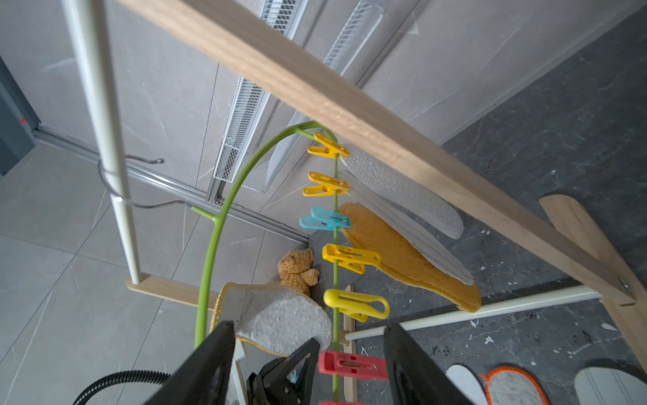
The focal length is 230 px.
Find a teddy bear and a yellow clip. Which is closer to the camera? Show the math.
Teddy bear: pixel (300, 277), depth: about 77.0 cm
Yellow clip: pixel (351, 258), depth: about 21.3 cm
Comparison: 21.3 < 77.0
Answer: yellow clip
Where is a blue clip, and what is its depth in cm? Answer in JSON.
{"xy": [324, 220], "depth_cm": 22.5}
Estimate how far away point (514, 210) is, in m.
0.15
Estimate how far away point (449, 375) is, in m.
0.33
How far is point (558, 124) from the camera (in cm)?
31.9
